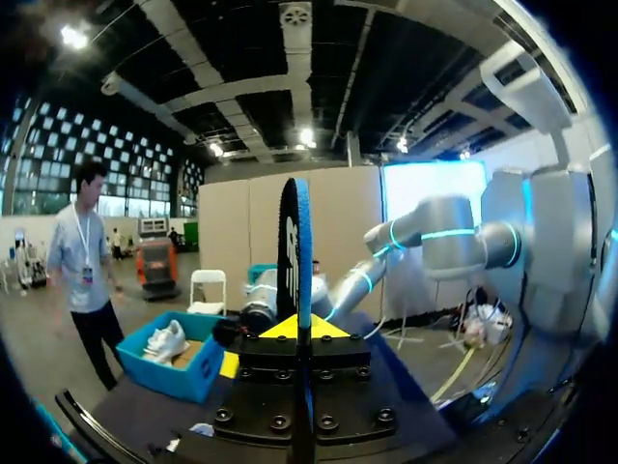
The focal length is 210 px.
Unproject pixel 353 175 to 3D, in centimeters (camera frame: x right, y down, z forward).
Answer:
(50.8, -66.8, 212.0)

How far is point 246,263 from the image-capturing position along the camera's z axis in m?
2.398

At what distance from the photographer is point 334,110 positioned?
5.108 meters

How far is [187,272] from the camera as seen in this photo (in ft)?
15.051

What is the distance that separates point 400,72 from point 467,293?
4618 mm

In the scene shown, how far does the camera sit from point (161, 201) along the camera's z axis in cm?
604.7

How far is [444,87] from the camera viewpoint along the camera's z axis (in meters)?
3.142

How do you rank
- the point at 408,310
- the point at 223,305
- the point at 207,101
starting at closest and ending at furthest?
the point at 223,305, the point at 408,310, the point at 207,101

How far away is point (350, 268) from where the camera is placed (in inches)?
85.60

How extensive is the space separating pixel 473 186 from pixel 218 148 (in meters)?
7.710

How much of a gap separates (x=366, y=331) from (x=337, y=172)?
174.3 cm

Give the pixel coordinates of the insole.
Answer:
(294, 243)

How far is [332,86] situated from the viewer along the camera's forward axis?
405.6 cm

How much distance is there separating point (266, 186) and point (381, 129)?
535.9cm

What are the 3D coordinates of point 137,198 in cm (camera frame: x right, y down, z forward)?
(-557.6, -125.3, 491.2)

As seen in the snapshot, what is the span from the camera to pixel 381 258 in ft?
1.886

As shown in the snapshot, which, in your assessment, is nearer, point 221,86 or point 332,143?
point 221,86
